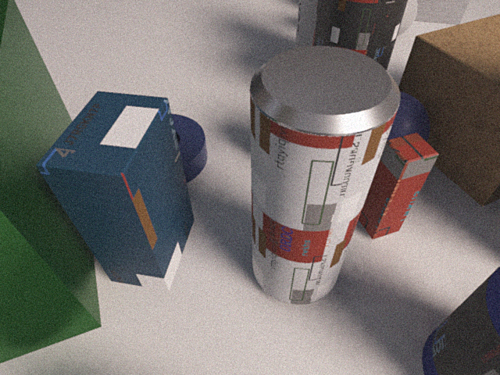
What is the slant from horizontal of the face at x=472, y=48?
Approx. 0°.

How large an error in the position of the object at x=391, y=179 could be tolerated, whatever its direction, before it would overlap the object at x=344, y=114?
Approx. 1.2 inches.

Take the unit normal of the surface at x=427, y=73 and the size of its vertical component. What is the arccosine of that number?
Approx. 90°.

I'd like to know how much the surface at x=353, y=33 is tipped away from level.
Approx. 90°.

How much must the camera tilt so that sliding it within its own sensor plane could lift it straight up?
Approx. 48°.

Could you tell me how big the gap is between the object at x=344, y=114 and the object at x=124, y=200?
Approx. 1.8 inches.

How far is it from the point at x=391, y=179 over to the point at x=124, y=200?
Approx. 5.6 inches.

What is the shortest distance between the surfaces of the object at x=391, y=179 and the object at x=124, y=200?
Approx. 4.5 inches.

